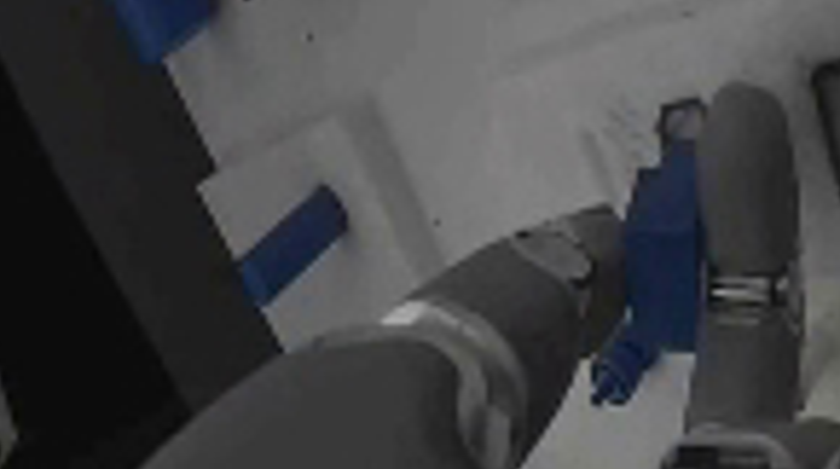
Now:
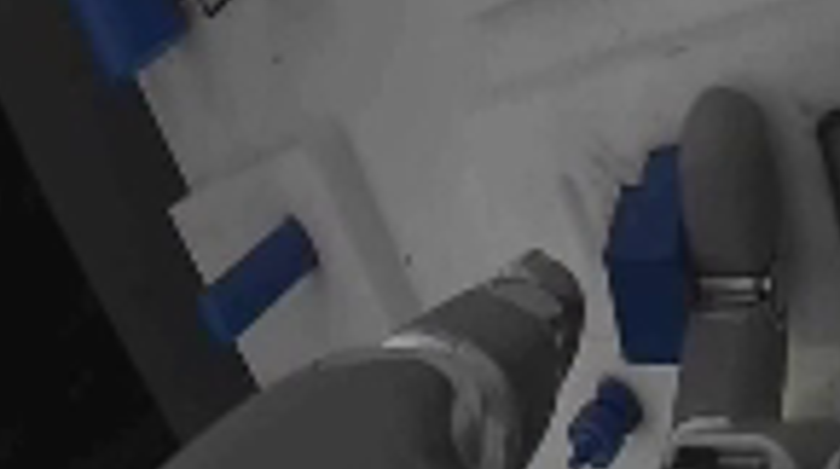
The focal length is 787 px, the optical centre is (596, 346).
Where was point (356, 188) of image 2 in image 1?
[385, 155]
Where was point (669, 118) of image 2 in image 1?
[681, 77]
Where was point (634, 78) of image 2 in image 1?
[647, 41]
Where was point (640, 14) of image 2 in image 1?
out of view
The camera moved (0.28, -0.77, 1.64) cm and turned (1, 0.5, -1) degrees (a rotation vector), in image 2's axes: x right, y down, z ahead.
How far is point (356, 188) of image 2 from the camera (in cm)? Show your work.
In image 1: (385, 155)
Lens distortion: too large to triangulate
Estimated depth ≈ 21.8 cm
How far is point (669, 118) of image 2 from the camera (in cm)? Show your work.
In image 1: (681, 77)
Lens distortion: too large to triangulate
Estimated depth ≈ 13.5 cm
